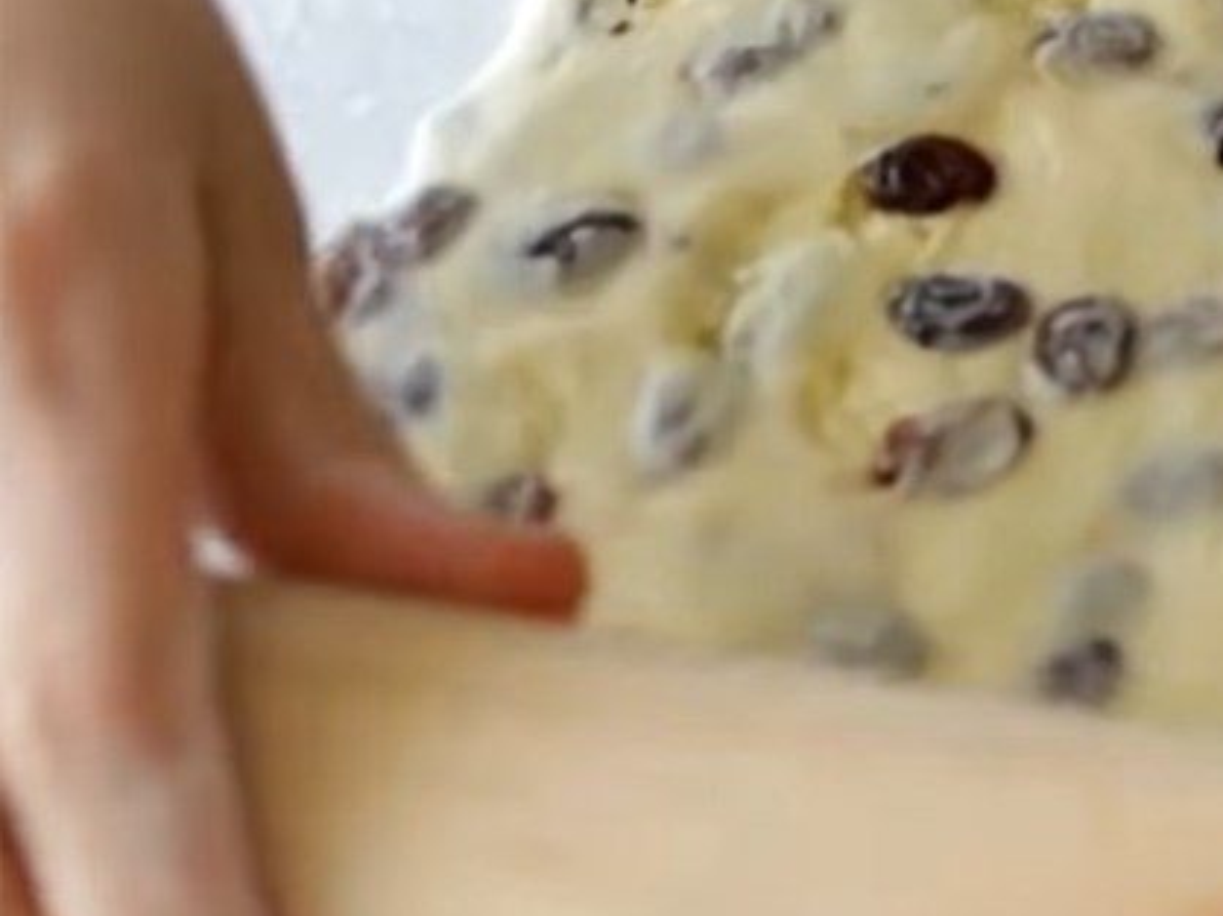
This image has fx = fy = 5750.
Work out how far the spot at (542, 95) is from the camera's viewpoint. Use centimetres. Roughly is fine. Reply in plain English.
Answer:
Along the camera's viewing axis, the spot at (542, 95) is 51 cm out.
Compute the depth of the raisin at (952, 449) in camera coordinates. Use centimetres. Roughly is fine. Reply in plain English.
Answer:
The camera's distance to the raisin at (952, 449) comes out to 48 cm.
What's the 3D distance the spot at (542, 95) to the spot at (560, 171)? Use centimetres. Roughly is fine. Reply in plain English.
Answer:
The actual distance between the spot at (542, 95) and the spot at (560, 171) is close to 1 cm.
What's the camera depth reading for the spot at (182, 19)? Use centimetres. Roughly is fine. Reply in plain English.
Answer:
The range from the camera to the spot at (182, 19) is 42 cm.
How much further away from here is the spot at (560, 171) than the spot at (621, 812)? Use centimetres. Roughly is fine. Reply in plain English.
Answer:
The distance from the camera to the spot at (560, 171) exceeds that to the spot at (621, 812) by 11 cm.
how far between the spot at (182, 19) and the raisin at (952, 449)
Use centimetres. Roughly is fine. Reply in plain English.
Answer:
From the spot at (182, 19) to the raisin at (952, 449) it is 8 cm.
